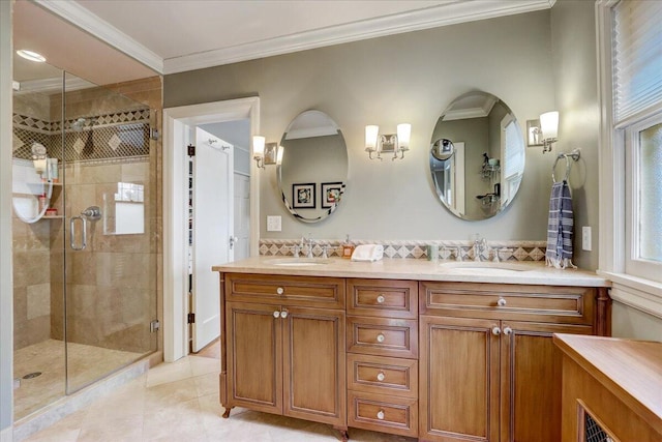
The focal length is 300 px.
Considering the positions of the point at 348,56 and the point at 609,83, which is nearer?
the point at 609,83

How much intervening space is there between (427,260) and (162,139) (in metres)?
2.42

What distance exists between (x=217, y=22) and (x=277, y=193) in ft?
4.12

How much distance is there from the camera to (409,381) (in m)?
1.55

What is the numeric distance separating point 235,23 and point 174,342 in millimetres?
2594

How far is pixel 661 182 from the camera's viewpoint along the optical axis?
117cm

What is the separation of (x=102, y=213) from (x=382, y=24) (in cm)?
272

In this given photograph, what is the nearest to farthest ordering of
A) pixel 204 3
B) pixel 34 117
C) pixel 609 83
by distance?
pixel 609 83 < pixel 204 3 < pixel 34 117

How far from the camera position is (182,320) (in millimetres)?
2697

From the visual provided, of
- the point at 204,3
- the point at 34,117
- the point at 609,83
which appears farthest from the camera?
the point at 34,117

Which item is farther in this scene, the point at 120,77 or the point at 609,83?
the point at 120,77

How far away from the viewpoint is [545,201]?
1903 mm

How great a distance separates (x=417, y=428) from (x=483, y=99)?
1.99 meters

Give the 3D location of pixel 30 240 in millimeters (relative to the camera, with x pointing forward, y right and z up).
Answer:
(2533, -2516, -165)

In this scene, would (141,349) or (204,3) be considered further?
(141,349)

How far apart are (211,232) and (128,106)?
51.5 inches

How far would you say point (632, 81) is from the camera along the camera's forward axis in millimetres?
1250

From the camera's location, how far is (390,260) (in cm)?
204

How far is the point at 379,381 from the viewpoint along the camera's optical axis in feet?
5.20

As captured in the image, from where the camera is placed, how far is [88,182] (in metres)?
2.58

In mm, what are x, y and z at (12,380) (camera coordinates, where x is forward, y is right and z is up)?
(1662, -1747, -875)

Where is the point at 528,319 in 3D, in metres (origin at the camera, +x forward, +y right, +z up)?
(1.41, 0.92, -0.46)

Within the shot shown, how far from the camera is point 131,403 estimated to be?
6.72 feet
